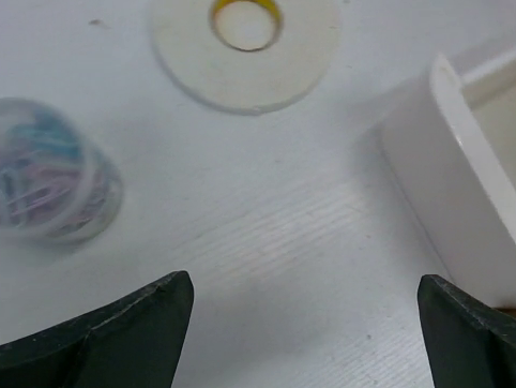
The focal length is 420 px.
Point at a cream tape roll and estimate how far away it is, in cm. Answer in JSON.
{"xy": [242, 73], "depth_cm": 24.8}
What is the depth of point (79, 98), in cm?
23.2
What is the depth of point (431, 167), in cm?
22.0
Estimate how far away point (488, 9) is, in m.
0.286
